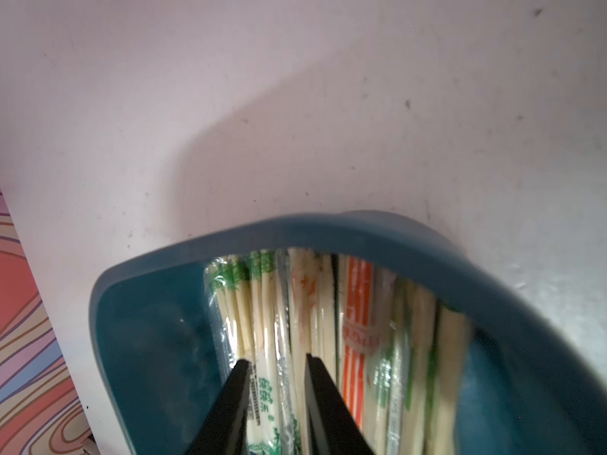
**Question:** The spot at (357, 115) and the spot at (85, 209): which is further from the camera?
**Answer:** Probably the spot at (85, 209).

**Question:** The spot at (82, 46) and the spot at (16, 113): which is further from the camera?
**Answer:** Probably the spot at (16, 113).

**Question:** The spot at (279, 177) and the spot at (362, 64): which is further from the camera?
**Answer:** Probably the spot at (279, 177).

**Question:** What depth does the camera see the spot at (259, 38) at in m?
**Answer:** Its depth is about 0.110 m.

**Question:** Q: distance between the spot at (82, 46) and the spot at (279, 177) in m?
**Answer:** 0.173 m

